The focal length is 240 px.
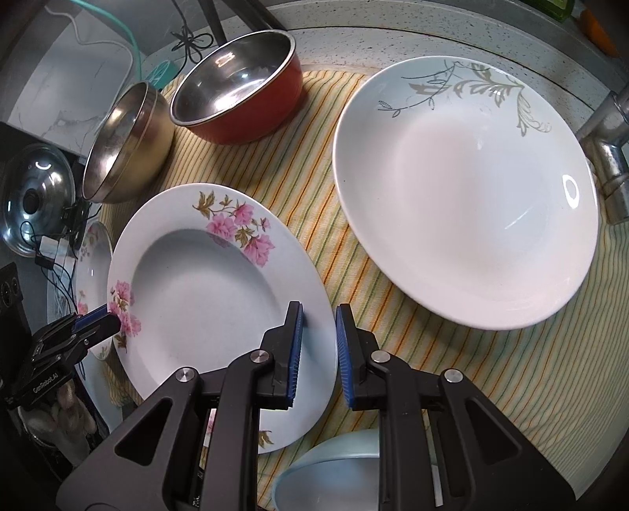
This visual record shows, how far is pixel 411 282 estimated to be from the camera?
0.343 feet

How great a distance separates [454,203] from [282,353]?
4.93 inches

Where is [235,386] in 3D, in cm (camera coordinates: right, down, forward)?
(-2.4, 4.1, 6.2)

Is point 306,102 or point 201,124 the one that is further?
point 306,102

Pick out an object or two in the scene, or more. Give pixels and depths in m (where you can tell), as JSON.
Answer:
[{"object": "grey-leaf plate", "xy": [464, 189], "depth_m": 0.128}, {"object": "pot lid", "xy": [35, 197]}]

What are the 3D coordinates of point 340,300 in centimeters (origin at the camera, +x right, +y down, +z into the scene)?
(1.5, 3.0, 14.1)

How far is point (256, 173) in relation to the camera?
0.17 m

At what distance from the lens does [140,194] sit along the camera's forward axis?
0.23 meters

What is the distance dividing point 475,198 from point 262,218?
0.425 ft

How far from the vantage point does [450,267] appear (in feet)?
0.41

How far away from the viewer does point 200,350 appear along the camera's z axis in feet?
0.50

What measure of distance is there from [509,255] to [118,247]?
0.28m

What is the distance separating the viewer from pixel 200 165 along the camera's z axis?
7.69 inches

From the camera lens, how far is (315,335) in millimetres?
124

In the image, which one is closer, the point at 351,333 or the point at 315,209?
the point at 351,333

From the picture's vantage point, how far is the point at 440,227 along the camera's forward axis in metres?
0.13

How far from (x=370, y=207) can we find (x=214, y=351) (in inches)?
5.58

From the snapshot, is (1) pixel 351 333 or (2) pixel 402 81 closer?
(1) pixel 351 333
